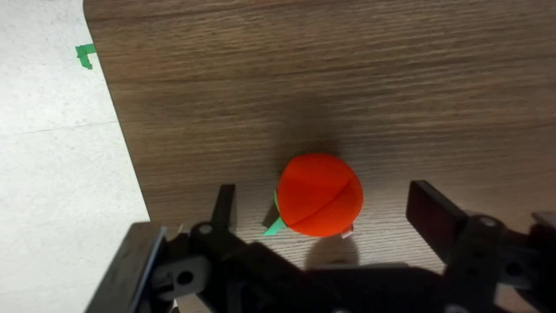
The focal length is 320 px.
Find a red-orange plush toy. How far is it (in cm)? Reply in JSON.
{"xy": [319, 191], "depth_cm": 17.6}
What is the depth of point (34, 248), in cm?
106.2
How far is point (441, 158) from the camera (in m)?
0.209
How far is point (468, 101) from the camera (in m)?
0.193
